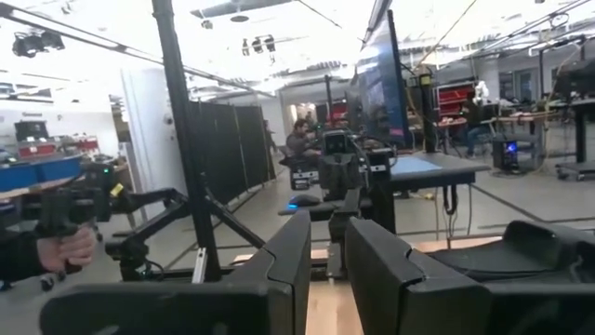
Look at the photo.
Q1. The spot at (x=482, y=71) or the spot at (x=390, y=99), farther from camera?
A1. I'd go with the spot at (x=482, y=71).

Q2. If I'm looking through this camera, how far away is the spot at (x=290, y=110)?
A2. It's 5.32m away.

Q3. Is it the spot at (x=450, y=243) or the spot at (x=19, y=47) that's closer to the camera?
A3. the spot at (x=450, y=243)

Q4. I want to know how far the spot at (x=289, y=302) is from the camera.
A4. That's 0.05m.

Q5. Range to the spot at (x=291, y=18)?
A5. 4.60m or so.

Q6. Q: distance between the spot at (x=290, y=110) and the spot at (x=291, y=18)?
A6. The distance is about 1.46m.

